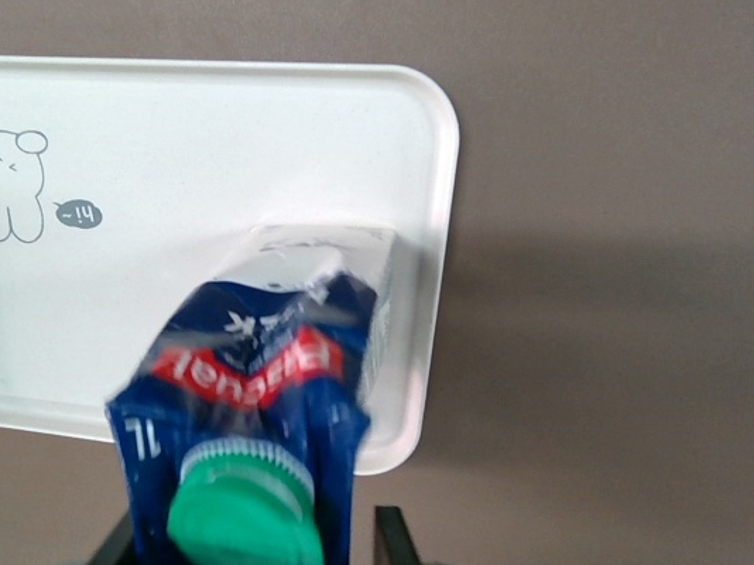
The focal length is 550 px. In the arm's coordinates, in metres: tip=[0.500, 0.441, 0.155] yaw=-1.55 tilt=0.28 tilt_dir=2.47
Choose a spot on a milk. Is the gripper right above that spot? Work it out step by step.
Milk: pixel (260, 403)
Going straight down, the gripper lands at: (332, 350)
Error right in the image ≈ 0.007 m, after correcting for the viewing angle (in raw pixels, the point is left of the landing spot)
Error up in the image ≈ 0.059 m, after correcting for the viewing angle (in raw pixels, the point is below the landing spot)
Image right, in the arm's axes = (cos(yaw), sin(yaw)) = (cos(-1.55), sin(-1.55)) = (0.021, -1.000)
Image up, in the arm's axes = (-sin(yaw), cos(yaw)) = (1.000, 0.021)
Move = error right × image right + error up × image up = 0.007 × (0.021, -1.000) + 0.059 × (1.000, 0.021) = (0.059, -0.006) m
Goal = tip + move = (0.500, 0.441) + (0.059, -0.006) = (0.559, 0.435) m
Distance to move = √(0.059² + (-0.006)²) = 0.059 m
Lined up (within 0.02 m)? 0.059 ≥ 0.02, so no
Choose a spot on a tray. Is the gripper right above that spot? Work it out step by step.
Tray: pixel (133, 276)
Going straight down, the gripper lands at: (332, 350)
Error right in the image ≈ -0.117 m
Error up in the image ≈ 0.039 m
Image right, in the arm's axes = (cos(yaw), sin(yaw)) = (cos(-1.55), sin(-1.55)) = (0.021, -1.000)
Image up, in the arm's axes = (-sin(yaw), cos(yaw)) = (1.000, 0.021)
Move = error right × image right + error up × image up = -0.117 × (0.021, -1.000) + 0.039 × (1.000, 0.021) = (0.037, 0.118) m
Goal = tip + move = (0.500, 0.441) + (0.037, 0.118) = (0.537, 0.559) m
Distance to move = √(0.037² + 0.118²) = 0.124 m
Lined up (within 0.02 m)? 0.124 ≥ 0.02, so no
